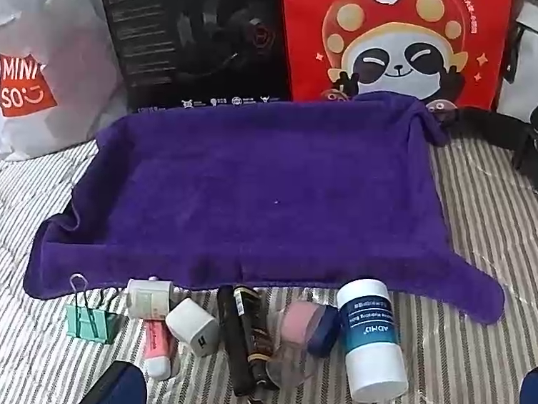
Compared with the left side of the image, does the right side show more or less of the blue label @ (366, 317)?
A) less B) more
B
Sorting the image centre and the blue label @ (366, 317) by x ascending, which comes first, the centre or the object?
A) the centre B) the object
A
